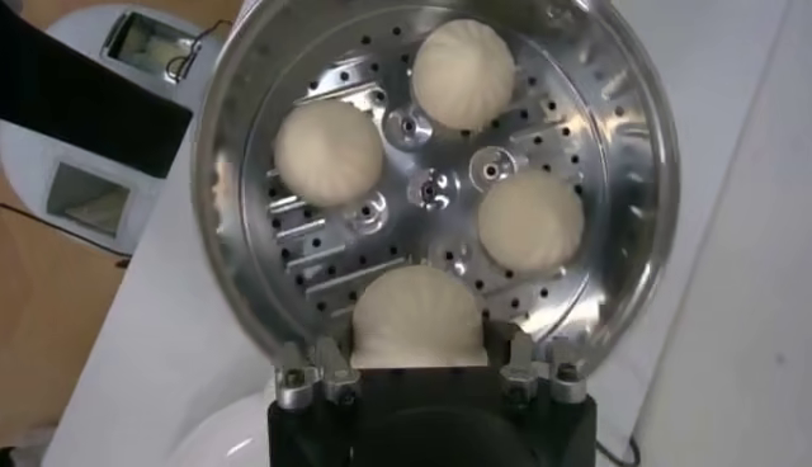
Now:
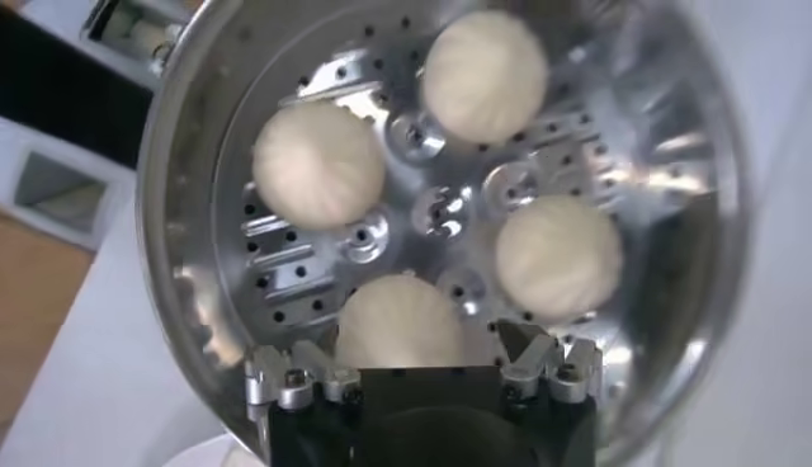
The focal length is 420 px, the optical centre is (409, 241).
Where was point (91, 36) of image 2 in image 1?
[110, 53]
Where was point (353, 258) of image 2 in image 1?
[359, 230]
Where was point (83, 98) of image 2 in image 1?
[108, 110]
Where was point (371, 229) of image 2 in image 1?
[373, 204]
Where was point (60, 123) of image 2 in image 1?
[88, 134]
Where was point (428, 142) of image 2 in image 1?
[418, 131]
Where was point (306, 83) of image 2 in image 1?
[315, 86]
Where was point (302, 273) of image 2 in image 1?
[317, 244]
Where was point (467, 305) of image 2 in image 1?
[457, 265]
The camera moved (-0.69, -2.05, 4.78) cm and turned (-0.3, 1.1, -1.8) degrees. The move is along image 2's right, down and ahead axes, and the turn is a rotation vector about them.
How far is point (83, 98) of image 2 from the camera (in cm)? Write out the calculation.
Same point in image 1: (108, 110)
Lens distortion: small
With the camera's turn undone = (108, 110) rotated by (0.3, -1.1, 1.8) degrees = (99, 96)
Shift in x = 99 - 83 = 16 px
Pixels from centre = 99 - 409 = -310 px
Depth = (focal length × move right - pixels from centre × move ahead) / shift = (420 × (-0.69) - (-310) × 4.78) / 16 = (-289.8 - (-1481.8)) / 16 = 1192 / 16 = 74.5 cm
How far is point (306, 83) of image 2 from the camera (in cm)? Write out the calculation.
Same point in image 1: (315, 86)
Lens distortion: small
With the camera's turn undone = (315, 86) rotated by (0.3, -1.1, 1.8) degrees = (311, 80)
Shift in x = 311 - 306 = 5 px, too small to triangulate
Estimated depth ≈ 26.2 cm
